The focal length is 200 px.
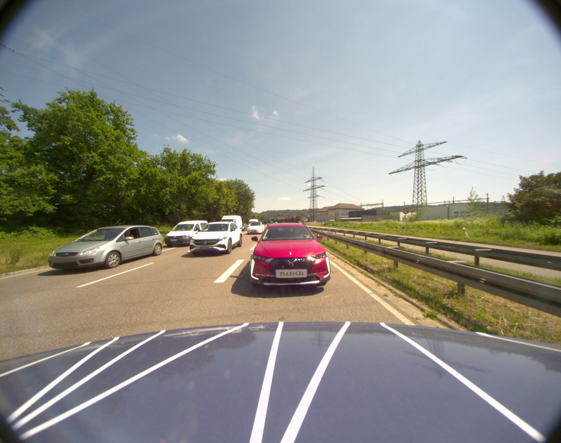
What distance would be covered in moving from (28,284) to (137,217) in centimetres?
3172

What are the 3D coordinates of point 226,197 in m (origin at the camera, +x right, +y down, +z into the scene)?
(-10.42, -4.93, 37.30)

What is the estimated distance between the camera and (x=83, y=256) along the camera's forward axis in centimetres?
657

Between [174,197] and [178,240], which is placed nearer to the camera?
[178,240]

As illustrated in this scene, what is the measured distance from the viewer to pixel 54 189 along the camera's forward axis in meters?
17.3

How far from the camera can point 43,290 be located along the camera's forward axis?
5361 mm

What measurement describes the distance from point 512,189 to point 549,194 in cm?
609

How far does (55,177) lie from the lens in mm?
16464

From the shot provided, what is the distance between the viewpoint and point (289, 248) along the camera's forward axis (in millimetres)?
4829

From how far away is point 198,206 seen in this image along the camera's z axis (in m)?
24.0

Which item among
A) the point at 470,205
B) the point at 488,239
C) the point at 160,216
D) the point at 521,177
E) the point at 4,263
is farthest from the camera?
the point at 160,216

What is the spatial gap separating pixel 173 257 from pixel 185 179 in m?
15.3

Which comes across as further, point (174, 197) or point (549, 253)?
point (174, 197)

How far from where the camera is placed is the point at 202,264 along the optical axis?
26.6 feet

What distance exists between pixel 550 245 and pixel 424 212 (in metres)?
29.6

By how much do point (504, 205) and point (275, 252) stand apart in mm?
31142

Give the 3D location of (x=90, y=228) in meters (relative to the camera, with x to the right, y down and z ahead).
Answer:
(-19.43, 0.54, 20.04)

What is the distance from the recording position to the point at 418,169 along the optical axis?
55855 mm

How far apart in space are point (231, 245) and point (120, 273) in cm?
446

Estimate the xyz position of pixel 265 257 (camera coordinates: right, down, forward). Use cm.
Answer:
(-35, 73, 422)

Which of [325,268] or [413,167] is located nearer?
[325,268]

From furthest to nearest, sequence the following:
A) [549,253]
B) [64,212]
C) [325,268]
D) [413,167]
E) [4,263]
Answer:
[413,167]
[64,212]
[549,253]
[4,263]
[325,268]

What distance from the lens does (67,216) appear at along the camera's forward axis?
62.3ft
